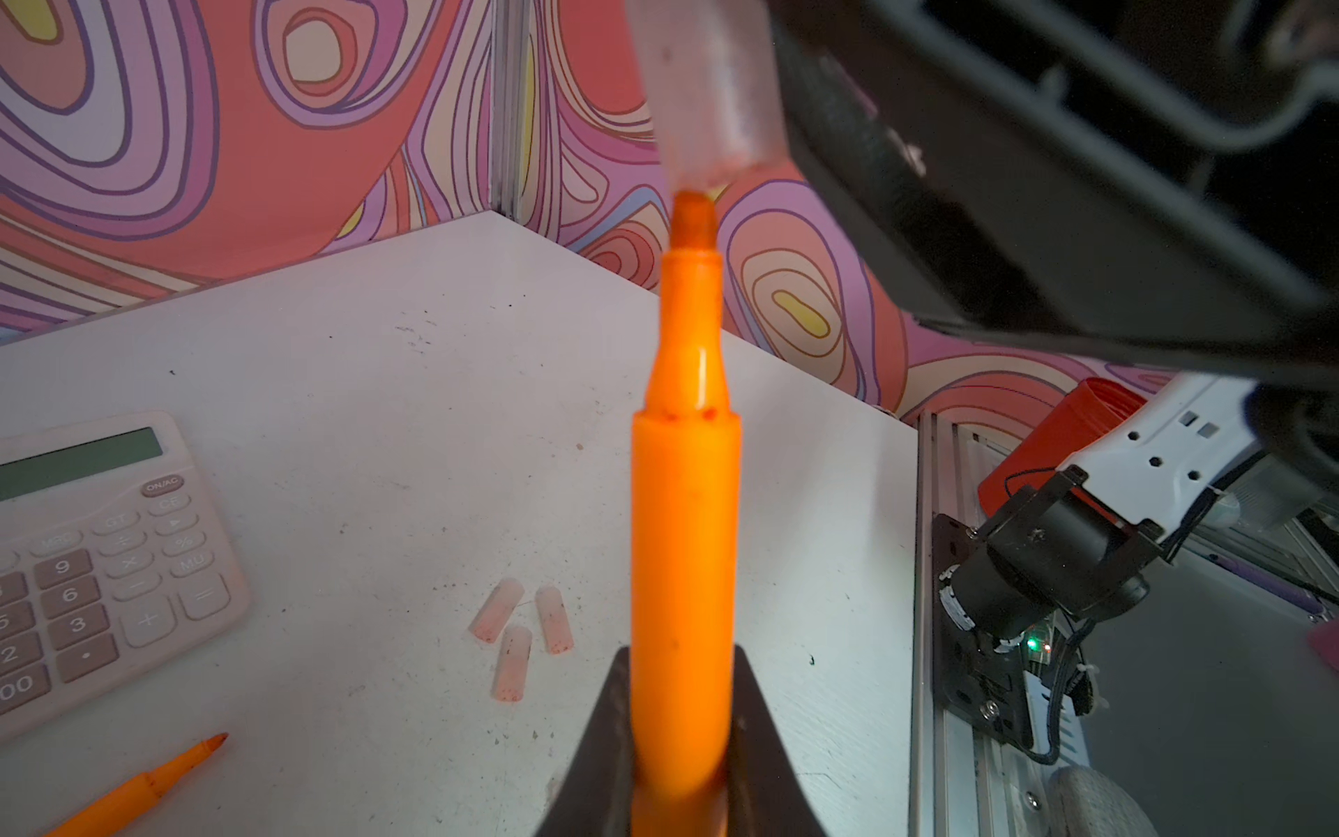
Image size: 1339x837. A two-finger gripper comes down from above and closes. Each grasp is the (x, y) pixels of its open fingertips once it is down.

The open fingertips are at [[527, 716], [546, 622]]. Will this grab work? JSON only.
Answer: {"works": false, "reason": "slips"}

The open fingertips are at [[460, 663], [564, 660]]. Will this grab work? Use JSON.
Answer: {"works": true}

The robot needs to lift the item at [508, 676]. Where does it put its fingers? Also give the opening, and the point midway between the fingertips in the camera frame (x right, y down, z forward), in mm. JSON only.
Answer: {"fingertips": [[479, 663], [547, 661]], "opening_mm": 39, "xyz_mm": [-99, 145, 287]}

